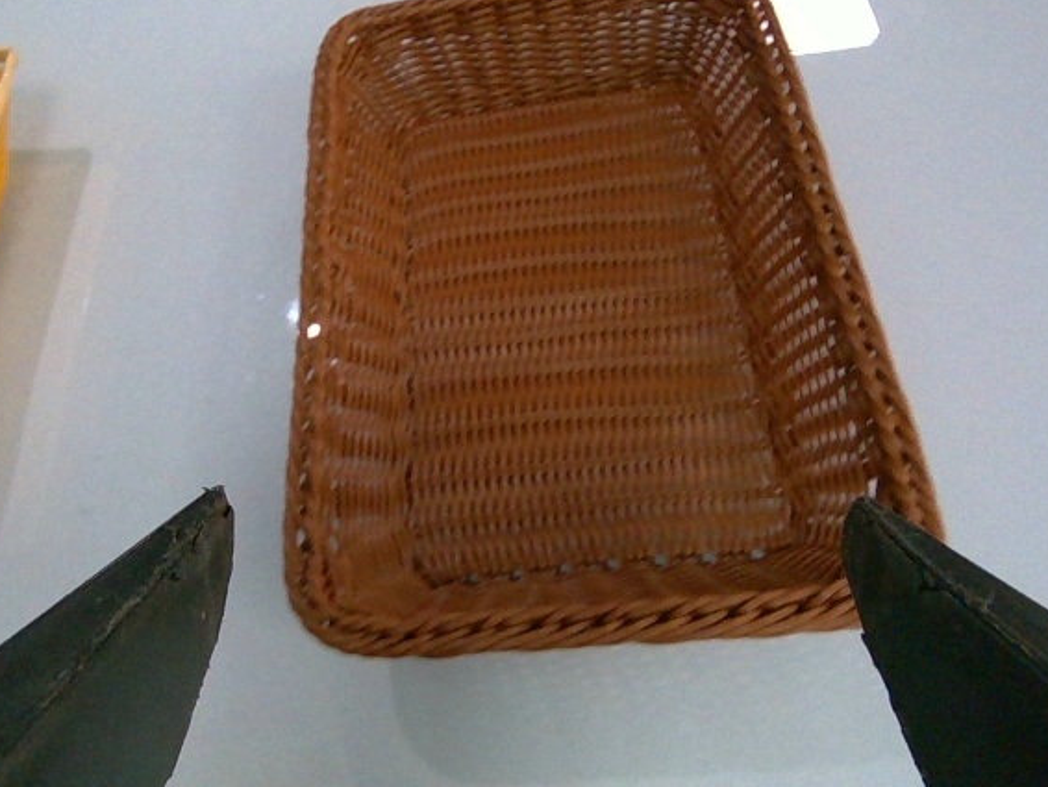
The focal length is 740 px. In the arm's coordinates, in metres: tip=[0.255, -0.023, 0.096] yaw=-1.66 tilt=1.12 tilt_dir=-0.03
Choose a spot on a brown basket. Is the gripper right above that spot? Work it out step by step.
Brown basket: pixel (598, 406)
Spot straight below the gripper: (557, 732)
Offset right in the picture ≈ 0.026 m
Offset up in the picture ≈ 0.140 m
Picture right, in the arm's axes = (cos(yaw), sin(yaw)) = (cos(-1.66), sin(-1.66)) = (-0.089, -0.996)
Picture up, in the arm's axes = (-sin(yaw), cos(yaw)) = (0.996, -0.089)
Move = offset right × picture right + offset up × picture up = 0.026 × (-0.089, -0.996) + 0.140 × (0.996, -0.089) = (0.137, -0.038) m
New position = tip + move = (0.255, -0.023) + (0.137, -0.038) = (0.392, -0.061) m
Length of the move = √(0.137² + (-0.038)²) = 0.142 m
Lined up (within 0.02 m)? 0.142 ≥ 0.02, so no
